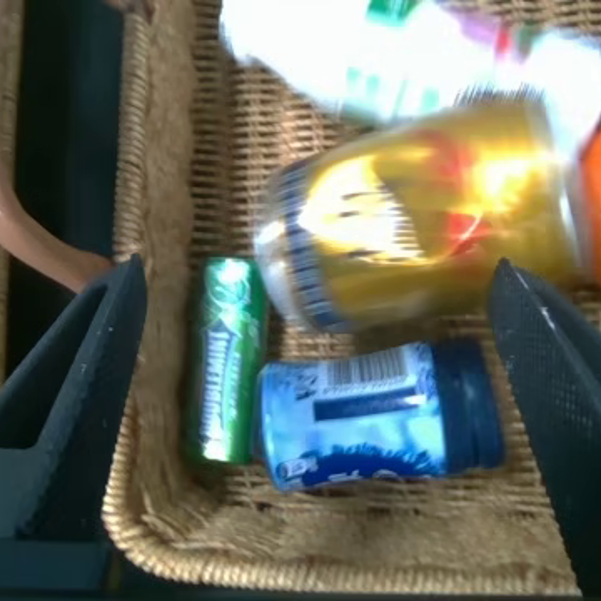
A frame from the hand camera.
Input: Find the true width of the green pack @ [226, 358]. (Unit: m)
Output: Probably around 0.03 metres.
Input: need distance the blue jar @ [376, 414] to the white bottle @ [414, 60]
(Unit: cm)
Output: I get 13 centimetres.
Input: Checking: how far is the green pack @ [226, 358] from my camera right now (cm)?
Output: Around 22 centimetres.
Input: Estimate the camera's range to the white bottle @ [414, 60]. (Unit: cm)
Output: Around 19 centimetres.
